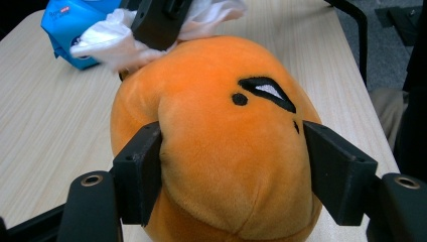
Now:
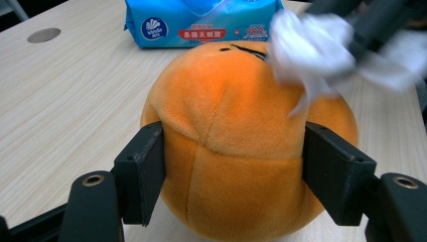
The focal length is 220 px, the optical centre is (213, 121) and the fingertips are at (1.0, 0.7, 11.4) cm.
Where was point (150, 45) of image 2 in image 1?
[88, 64]
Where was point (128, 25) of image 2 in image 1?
[58, 52]
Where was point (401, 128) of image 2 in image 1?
[332, 60]
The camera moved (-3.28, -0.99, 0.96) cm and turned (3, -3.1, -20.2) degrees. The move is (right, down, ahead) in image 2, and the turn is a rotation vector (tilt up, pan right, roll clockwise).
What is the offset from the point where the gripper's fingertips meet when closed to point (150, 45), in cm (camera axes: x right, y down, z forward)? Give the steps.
Same point in image 1: (88, 64)
Lens distortion: small
Corrected for the turn = (88, 64) rotated by (-3, 3.1, 20.2) degrees = (129, 41)
Shift in x = 129 − 150 = -21 px
Pixels from centre = 129 − 213 = -84 px
Depth = (focal length × move right − pixels from centre × move ahead) / shift = (220 × (-3.28) − (-84) × 0.96) / (-21) = (-721.6 − (-80.64)) / (-21) = -640.96 / (-21) = 30.5 cm
Right of the camera = (x − centre x) × depth / focal length = (150 − 213) × 30.5 / 220 = -8.7 cm
Down from the camera = (y − centre y) × depth / focal length = (45 − 121) × 30.5 / 220 = -10.5 cm
Offset = (right, down, depth) − fingertips = (-8.7, -10.5, 30.5) − (1.0, 0.7, 11.4) = (-9.7, -11.2, 19.1) cm
Between the fingers? no
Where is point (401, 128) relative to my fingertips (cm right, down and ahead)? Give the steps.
Same point in image 1: (332, 60)
Lens distortion: small
Corrected for the turn = (332, 60) rotated by (-3, 3.1, 20.2) degrees = (359, 118)
Shift in x = 359 − 401 = -42 px
Pixels from centre = 359 − 213 = 146 px
Depth = (focal length × move right − pixels from centre × move ahead) / shift = (220 × (-3.28) − 146 × 0.96) / (-42) = (-721.6 − 140.16) / (-42) = -861.76 / (-42) = 20.5 cm
Right of the camera ≈ 17.8 cm
Down from the camera ≈ 0.7 cm
Offset = (right, down, depth) − fingertips = (17.8, 0.7, 20.5) − (1.0, 0.7, 11.4) = (16.8, 0.0, 9.1) cm
Between the fingers? no
